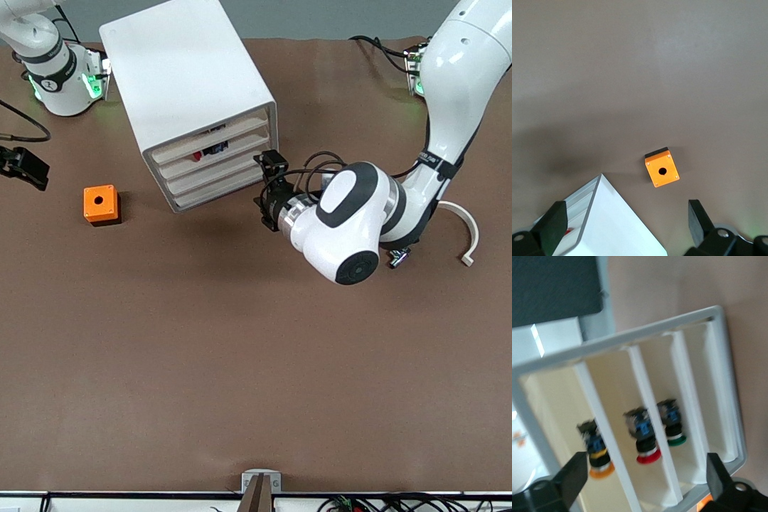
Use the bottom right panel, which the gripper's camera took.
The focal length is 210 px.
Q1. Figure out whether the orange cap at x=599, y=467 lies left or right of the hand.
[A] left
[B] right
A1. A

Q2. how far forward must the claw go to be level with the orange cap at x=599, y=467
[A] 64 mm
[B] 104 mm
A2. B

